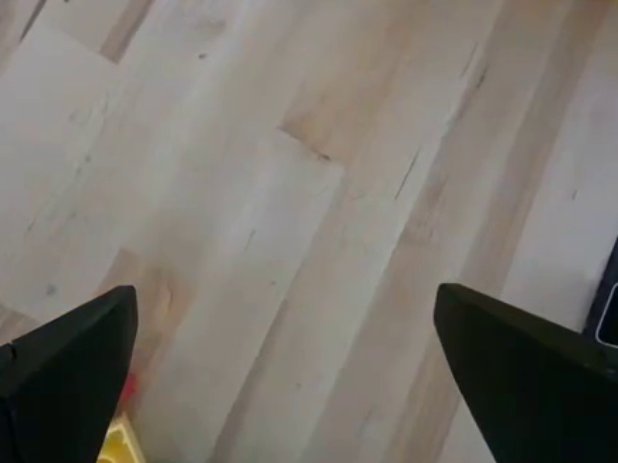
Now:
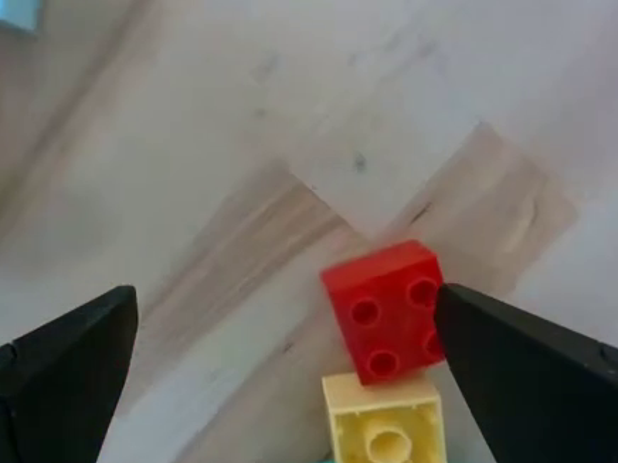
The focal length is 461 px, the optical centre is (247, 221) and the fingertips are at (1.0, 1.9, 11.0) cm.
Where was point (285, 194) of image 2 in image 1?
[6, 320]
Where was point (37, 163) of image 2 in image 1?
out of view
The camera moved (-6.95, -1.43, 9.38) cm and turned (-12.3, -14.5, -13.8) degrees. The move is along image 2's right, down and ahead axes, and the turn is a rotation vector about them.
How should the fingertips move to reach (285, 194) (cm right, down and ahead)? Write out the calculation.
Same point in image 1: (6, 320)
Lens distortion: small
With the camera's turn undone = (6, 320) rotated by (12.3, 14.5, 13.8) degrees = (137, 175)
Parallax in x = 137 - 285 = -148 px
Pixels from centre = 137 - 247 = -110 px
Depth = (focal length * move right - pixels from centre * move ahead) / parallax = (461 * (-6.95) - (-110) * 9.38) / (-148) = (-3203.95 - (-1031.8)) / (-148) = -2172.15 / (-148) = 14.7 cm
Right of the camera = (x - centre x) * depth / focal length = (285 - 247) * 14.7 / 461 = 1.2 cm
Down from the camera = (y - centre y) * depth / focal length = (194 - 221) * 14.7 / 461 = -0.9 cm
Offset = (right, down, depth) - fingertips = (1.2, -0.9, 14.7) - (1.0, 1.9, 11.0) = (0.2, -2.8, 3.7) cm
Between the fingers? no
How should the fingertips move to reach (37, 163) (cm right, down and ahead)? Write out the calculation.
Same point in image 1: out of view, so can't triangulate
Estimated depth: about 14.3 cm
Right of the camera = (x - centre x) * depth / focal length = (37 - 247) * 14.3 / 461 = -6.5 cm
Down from the camera = (y - centre y) * depth / focal length = (163 - 221) * 14.3 / 461 = -1.8 cm
Offset = (right, down, depth) - fingertips = (-6.5, -1.8, 14.3) - (1.0, 1.9, 11.0) = (-7.5, -3.7, 3.3) cm
Between the fingers? no
